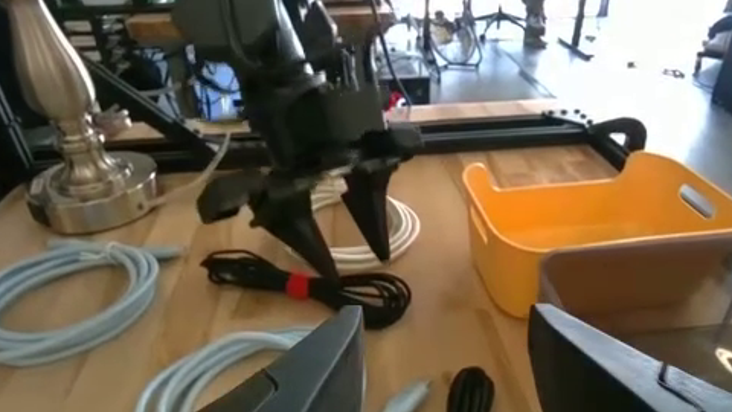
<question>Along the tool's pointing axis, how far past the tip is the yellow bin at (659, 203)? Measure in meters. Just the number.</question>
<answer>0.34</answer>
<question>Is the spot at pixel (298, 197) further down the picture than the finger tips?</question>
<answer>no</answer>
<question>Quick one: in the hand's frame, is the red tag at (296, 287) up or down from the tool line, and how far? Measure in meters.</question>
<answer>0.12 down</answer>
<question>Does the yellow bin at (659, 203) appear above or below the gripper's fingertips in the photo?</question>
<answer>above</answer>
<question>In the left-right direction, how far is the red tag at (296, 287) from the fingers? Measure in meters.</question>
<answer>0.10 left</answer>
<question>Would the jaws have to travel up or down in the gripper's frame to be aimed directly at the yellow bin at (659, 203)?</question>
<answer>down</answer>
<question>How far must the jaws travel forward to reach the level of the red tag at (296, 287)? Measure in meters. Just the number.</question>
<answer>0.28</answer>
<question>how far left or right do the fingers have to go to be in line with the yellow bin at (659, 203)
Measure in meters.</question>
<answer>0.22 right</answer>
